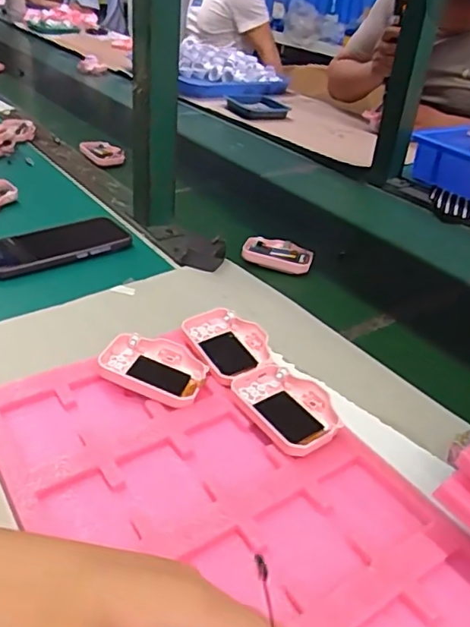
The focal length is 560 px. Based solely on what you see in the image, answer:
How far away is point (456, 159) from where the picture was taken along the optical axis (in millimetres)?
895

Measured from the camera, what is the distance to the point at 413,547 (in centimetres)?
34.7

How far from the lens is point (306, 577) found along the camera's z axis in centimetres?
32.8

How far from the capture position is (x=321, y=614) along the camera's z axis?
309mm

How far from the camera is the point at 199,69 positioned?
1.54 metres

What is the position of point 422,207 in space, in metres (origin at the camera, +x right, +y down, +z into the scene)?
(0.301, -0.170, 0.891)

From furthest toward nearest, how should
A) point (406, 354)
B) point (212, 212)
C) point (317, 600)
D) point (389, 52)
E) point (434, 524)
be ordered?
1. point (389, 52)
2. point (212, 212)
3. point (406, 354)
4. point (434, 524)
5. point (317, 600)

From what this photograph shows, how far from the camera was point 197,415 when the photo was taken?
42.9 cm

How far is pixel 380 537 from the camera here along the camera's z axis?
1.155 feet

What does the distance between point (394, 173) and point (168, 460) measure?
2.480 feet

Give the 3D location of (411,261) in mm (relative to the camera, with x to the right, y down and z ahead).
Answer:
(229, -68, 725)

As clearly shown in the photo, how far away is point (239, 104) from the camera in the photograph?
4.248 ft

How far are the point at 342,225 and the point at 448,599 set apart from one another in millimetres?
579

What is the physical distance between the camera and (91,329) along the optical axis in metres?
0.55

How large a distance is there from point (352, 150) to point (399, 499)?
37.05 inches

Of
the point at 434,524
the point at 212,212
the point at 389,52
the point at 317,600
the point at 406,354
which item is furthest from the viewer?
the point at 389,52

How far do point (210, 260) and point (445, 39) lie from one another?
92.1cm

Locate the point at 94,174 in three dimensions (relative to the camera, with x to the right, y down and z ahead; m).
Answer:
(-0.219, -0.217, 0.856)

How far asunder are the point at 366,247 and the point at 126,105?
898 mm

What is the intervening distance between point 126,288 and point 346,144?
759 millimetres

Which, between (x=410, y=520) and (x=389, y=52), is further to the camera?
(x=389, y=52)

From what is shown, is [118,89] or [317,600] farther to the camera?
[118,89]
